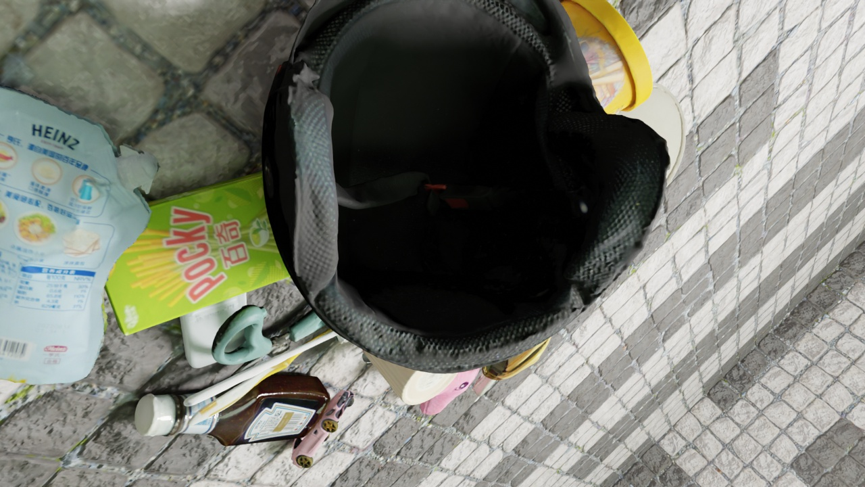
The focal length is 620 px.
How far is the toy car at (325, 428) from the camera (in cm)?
72.7
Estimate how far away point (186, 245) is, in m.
0.450
